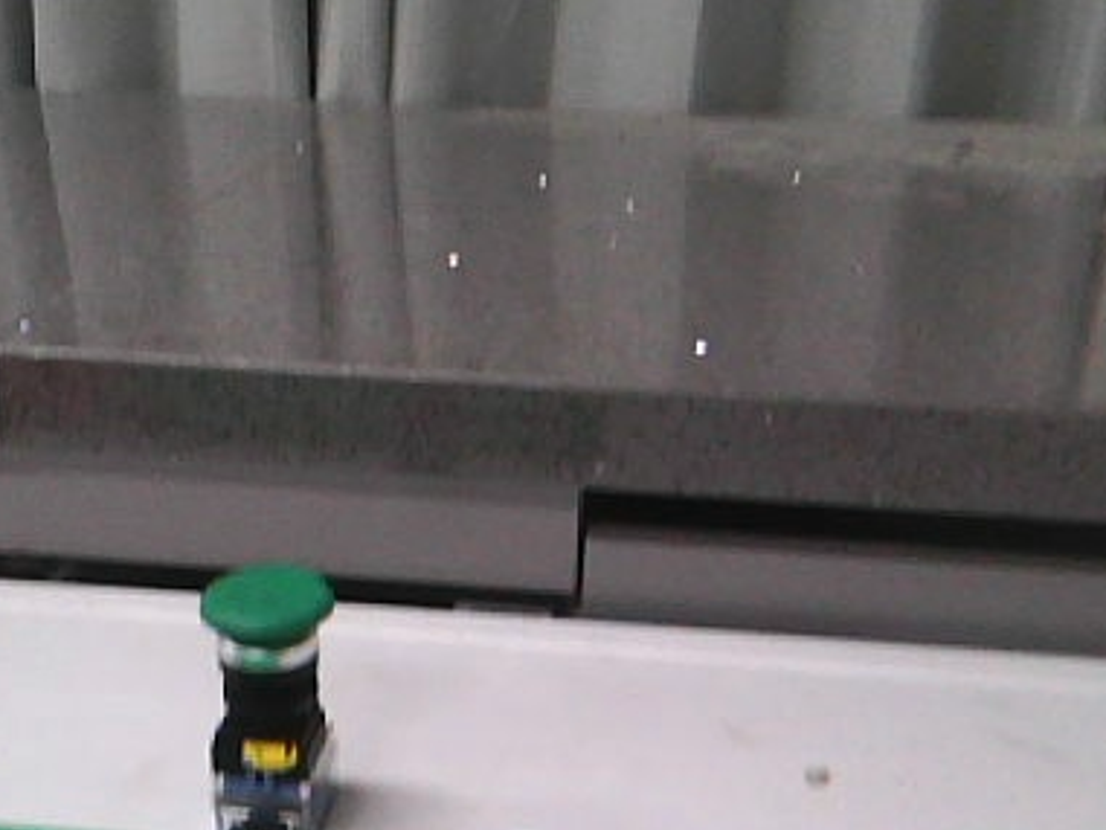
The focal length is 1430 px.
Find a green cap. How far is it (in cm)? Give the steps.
Location: (265, 607)
Opposite edges: (201, 607), (332, 607)
Size in pixels = 332 - 201 = 131 px
True size ~ 3.6 cm
Distance from the camera = focal length * true size / size in pixels = 1430 * 3.6 / 131 = 39.3 cm
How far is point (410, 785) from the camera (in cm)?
45.9
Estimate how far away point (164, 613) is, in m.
0.558
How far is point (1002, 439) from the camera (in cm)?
49.4
